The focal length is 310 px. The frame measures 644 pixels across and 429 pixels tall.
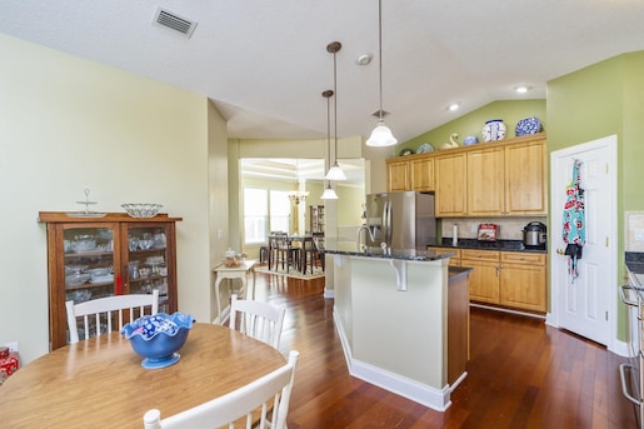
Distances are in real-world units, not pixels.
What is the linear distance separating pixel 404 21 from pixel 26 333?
3995 mm

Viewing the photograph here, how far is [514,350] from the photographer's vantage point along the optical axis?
310 cm

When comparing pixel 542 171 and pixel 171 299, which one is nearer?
pixel 171 299

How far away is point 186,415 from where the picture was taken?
2.29ft

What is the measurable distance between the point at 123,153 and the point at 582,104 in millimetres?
4700

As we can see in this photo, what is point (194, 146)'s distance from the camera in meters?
3.30

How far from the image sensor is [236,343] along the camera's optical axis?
1558 millimetres

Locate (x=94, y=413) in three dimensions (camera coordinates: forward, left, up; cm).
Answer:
(99, 74, -65)

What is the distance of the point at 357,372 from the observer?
2632 millimetres

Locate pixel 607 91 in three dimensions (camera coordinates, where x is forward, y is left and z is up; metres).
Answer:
(3.18, -2.83, 1.22)

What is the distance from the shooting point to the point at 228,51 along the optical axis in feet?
9.12

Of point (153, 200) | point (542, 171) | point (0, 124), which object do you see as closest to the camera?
point (0, 124)

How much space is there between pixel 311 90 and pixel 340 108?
2.09 ft

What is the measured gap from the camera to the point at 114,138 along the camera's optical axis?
2765mm

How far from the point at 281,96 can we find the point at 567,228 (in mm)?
3529

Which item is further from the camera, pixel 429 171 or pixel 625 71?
pixel 429 171

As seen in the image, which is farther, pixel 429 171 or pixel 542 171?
pixel 429 171

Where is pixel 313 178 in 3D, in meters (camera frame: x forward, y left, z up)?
(10.00, 0.30, 1.15)

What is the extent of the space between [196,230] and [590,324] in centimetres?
430

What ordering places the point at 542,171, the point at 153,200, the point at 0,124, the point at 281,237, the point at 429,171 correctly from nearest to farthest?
the point at 0,124, the point at 153,200, the point at 542,171, the point at 429,171, the point at 281,237

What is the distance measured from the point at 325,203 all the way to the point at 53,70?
3.86 metres

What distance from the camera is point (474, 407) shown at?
2.19 metres

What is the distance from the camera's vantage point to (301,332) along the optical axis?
361 cm
